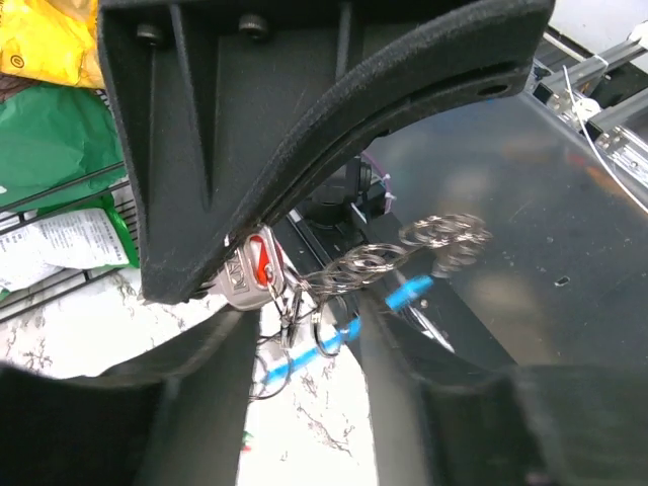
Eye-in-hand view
Question: Which one's further back, the surface at 614,19 or the surface at 5,266?
Answer: the surface at 614,19

Question: What's the camera depth reading for the surface at 177,216? Answer in inches.
Answer: 4.3 in

Question: Say the depth of the surface at 476,308. Answer in inches.
Answer: 20.1 in

Question: Report the depth value at the surface at 126,247. Answer in inches.
Answer: 18.7 in

Question: Where along the depth axis is the surface at 194,441, counting from the camera? Answer in inches.
Answer: 2.6 in

Question: Calculate the distance from the surface at 614,19 to the surface at 523,177. Answer in inches.
Answer: 73.5 in

